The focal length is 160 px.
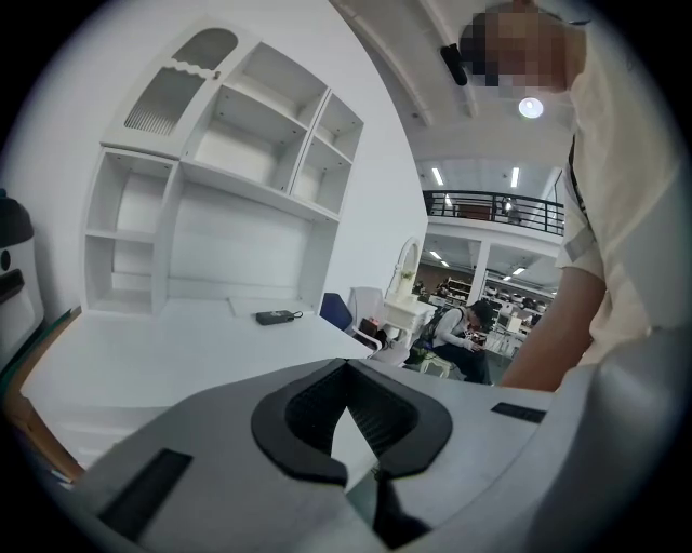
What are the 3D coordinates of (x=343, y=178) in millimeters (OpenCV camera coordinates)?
(-15, -529, 797)

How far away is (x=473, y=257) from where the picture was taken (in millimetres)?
4643

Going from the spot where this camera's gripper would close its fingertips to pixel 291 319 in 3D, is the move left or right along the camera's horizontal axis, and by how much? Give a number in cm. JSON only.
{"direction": "left", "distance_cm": 25.2}

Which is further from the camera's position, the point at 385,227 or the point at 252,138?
the point at 385,227

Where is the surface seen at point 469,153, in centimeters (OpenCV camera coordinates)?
(348.8, -348.6, 327.3)

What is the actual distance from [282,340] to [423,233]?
2461mm

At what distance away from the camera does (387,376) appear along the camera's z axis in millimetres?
77

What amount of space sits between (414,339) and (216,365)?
1.817 metres

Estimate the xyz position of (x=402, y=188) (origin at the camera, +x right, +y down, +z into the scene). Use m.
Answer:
(0.628, -0.985, 1.624)

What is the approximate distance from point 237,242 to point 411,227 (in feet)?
6.366

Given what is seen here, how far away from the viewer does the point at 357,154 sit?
2.517ft

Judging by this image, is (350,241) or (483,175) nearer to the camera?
(350,241)

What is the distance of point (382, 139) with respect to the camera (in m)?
1.215

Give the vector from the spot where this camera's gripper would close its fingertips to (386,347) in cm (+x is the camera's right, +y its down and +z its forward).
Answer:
(34.8, 56.5, 123.5)

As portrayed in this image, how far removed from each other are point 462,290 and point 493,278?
6.776 feet

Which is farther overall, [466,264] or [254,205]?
[466,264]

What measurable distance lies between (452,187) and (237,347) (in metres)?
6.327

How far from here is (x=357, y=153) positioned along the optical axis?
764 millimetres

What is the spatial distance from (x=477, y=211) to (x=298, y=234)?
15.444 feet

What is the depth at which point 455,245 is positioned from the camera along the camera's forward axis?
4.510 m

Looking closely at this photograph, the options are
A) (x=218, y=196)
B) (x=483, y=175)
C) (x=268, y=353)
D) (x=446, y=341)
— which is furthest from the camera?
(x=483, y=175)

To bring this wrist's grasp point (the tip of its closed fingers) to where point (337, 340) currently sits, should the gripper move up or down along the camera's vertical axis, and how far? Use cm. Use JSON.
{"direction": "down", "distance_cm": 21.3}

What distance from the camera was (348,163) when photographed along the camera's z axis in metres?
0.762

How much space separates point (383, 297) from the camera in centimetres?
174.3

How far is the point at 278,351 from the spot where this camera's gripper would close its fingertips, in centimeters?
45.5

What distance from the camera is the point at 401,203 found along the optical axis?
5.474ft

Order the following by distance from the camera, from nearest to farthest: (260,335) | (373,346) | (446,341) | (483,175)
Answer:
(260,335), (373,346), (446,341), (483,175)
